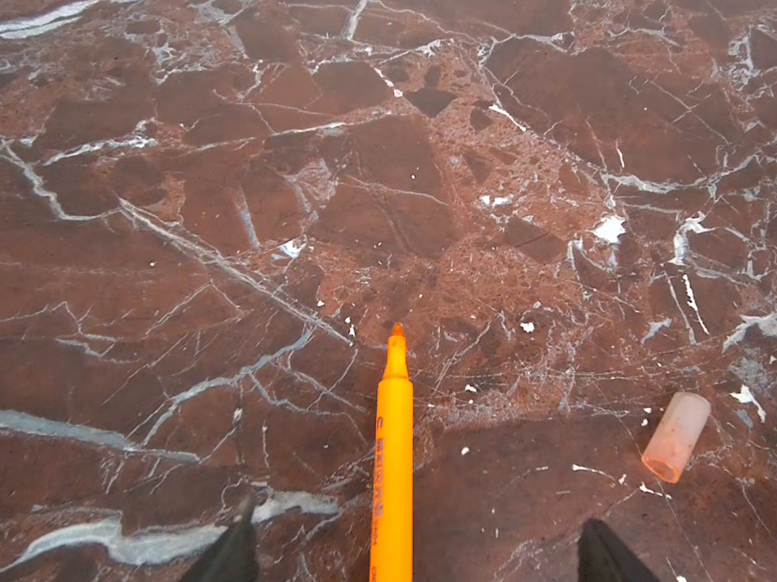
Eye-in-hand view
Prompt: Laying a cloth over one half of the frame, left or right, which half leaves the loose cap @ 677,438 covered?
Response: Right

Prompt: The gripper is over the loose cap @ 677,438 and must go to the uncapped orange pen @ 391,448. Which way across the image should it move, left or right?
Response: Left

